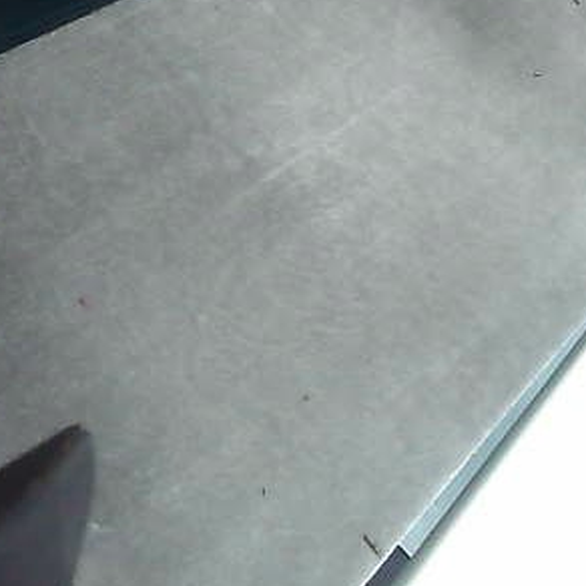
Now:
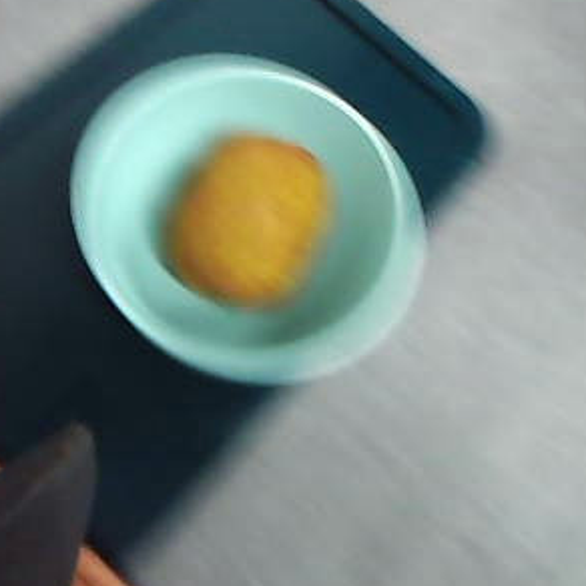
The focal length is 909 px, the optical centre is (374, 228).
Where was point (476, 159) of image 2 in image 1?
out of view
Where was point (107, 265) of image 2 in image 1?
out of view
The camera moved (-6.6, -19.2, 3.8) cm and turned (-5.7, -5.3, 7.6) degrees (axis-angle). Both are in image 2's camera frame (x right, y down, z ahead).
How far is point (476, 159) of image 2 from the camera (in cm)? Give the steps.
Match in image 1: out of view, so can't triangulate
Depth by eye: about 43.3 cm
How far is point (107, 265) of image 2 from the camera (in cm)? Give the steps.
Match in image 1: out of view, so can't triangulate
Depth by eye: about 31.5 cm
